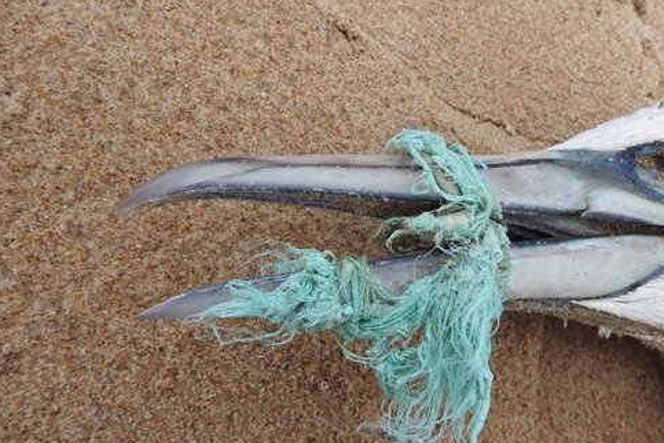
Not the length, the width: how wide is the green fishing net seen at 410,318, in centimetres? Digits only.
6.7

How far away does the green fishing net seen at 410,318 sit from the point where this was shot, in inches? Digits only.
7.5

